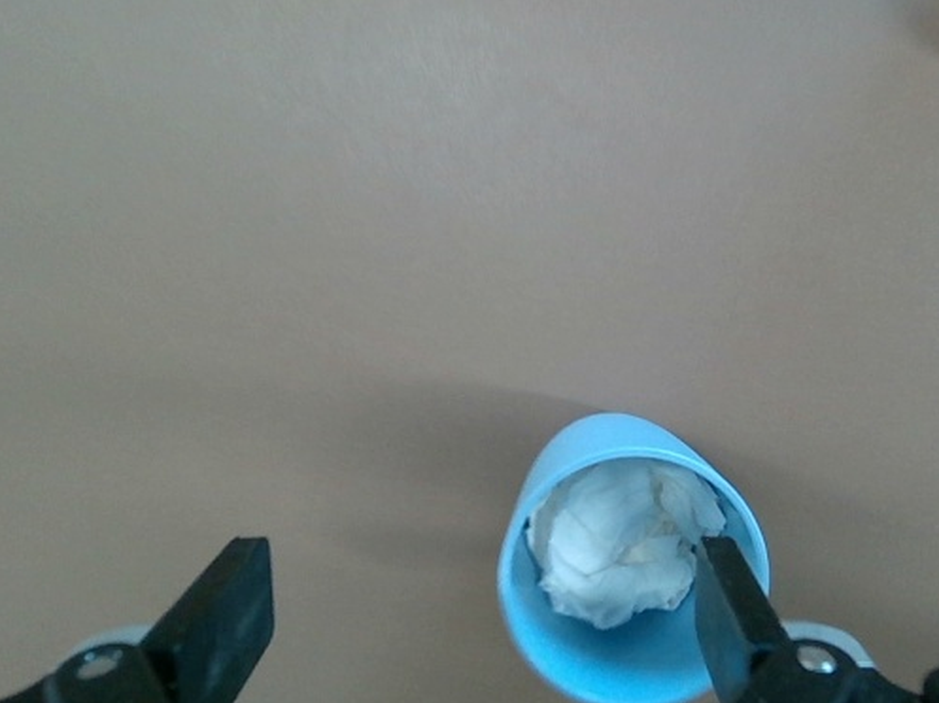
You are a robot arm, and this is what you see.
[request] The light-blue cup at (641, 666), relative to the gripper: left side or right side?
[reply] right
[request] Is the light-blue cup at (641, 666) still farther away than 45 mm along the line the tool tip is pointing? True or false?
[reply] True.
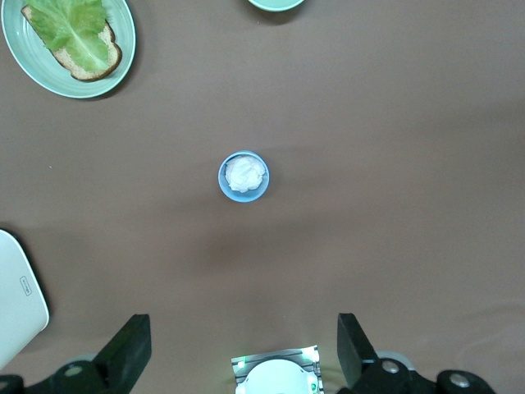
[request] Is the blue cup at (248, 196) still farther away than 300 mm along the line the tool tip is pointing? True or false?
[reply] True.
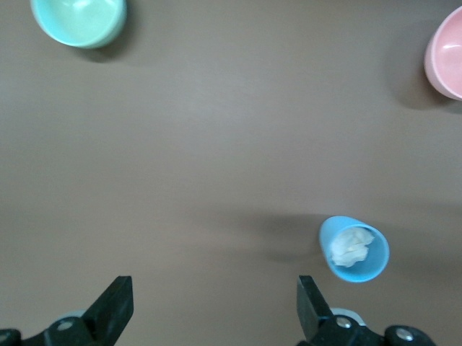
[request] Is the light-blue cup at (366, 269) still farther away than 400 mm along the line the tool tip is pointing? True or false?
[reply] False.
